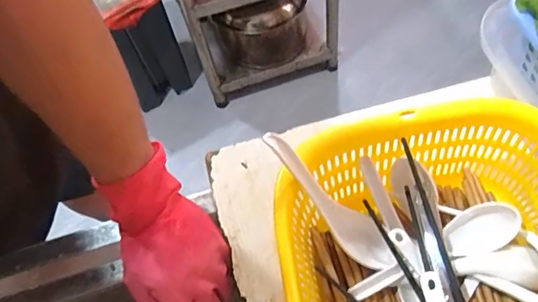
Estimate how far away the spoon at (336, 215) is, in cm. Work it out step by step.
Opposite edges: (277, 134), (376, 270)
True span parallel to the image plane ≈ 14.0 cm
Apparent span = sqrt((376 - 277)^2 + (270 - 134)^2) = 168 px
Focal length ≈ 440 px
Distance from the camera = focal length * true span / apparent span = 440 * 14.0 / 168 = 36.7 cm
